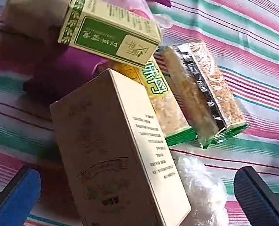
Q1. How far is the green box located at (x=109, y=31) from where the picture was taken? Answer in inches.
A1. Estimated at 6.1 inches.

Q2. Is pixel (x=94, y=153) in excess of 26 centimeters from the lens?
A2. no

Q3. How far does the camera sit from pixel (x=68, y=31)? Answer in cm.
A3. It's about 15.1 centimeters away.

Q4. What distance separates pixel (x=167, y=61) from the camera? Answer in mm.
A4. Around 219 millimeters.

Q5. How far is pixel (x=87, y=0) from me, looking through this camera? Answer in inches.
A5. The depth is 5.8 inches.

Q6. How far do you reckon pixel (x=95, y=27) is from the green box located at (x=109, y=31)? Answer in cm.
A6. approx 1.0 centimeters

